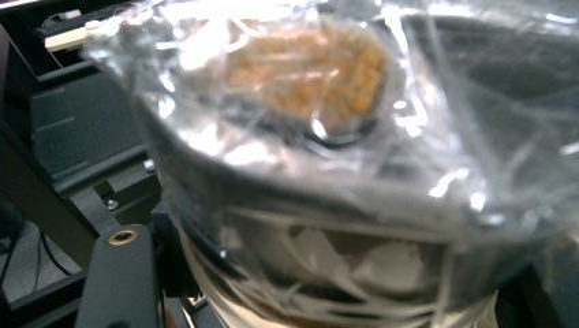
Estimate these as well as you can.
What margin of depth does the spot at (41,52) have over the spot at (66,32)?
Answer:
0.26 meters
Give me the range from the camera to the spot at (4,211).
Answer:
1.34 meters
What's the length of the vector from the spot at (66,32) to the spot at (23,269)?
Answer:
1.02 meters
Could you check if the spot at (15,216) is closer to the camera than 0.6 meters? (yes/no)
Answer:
no
